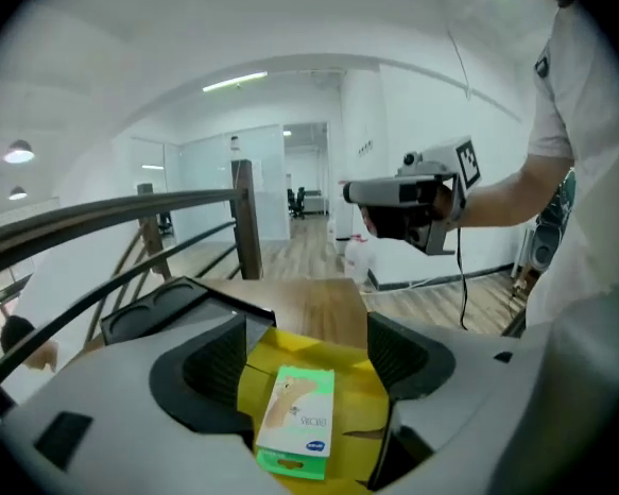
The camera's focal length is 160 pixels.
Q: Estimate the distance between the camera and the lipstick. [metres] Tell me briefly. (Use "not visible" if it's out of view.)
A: not visible
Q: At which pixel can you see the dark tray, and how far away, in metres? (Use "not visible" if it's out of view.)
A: (x=170, y=307), 0.22m
